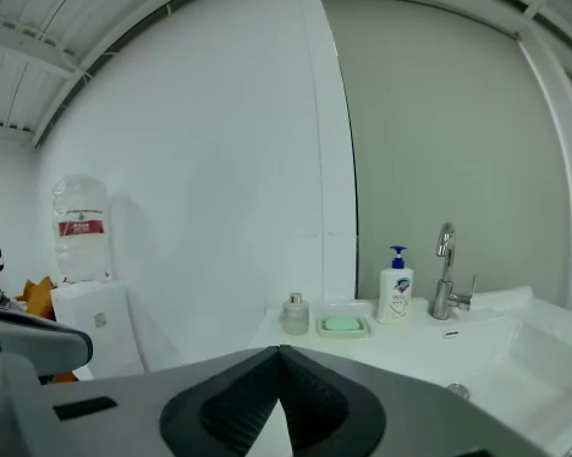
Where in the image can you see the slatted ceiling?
(76,6)

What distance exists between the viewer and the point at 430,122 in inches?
24.01

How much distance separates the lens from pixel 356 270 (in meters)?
0.522

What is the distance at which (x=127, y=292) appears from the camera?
70.6 centimetres

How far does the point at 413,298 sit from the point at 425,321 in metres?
0.103

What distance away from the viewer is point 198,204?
626 millimetres

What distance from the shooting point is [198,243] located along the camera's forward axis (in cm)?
61.9

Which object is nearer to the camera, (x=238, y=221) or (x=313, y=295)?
(x=313, y=295)

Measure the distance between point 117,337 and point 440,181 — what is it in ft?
5.195

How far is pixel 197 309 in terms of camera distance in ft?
2.010

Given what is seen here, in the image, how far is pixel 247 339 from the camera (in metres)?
0.565

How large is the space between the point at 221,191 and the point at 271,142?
22.9cm

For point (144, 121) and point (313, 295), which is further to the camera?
point (144, 121)

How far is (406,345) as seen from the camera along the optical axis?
1.129 feet

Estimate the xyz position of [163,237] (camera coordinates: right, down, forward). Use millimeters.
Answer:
(-492, 25, 657)

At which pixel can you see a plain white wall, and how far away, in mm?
(205, 127), 637 mm

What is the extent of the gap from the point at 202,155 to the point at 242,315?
59.3 centimetres

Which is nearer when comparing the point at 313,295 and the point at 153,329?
the point at 313,295

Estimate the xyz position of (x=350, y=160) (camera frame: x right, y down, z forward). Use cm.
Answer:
(18.8, -20.3, 52.8)
